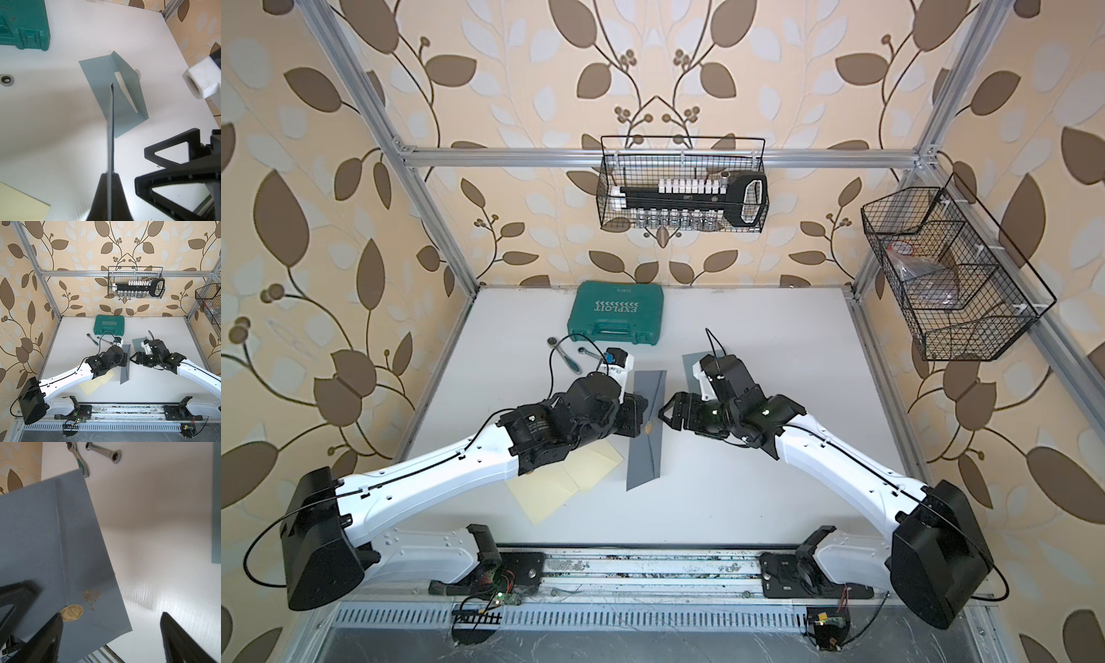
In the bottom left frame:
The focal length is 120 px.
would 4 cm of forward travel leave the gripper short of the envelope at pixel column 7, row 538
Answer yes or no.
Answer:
No
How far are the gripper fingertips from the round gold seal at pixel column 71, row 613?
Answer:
6.2 cm
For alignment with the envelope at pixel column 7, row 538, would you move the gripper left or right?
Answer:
Left
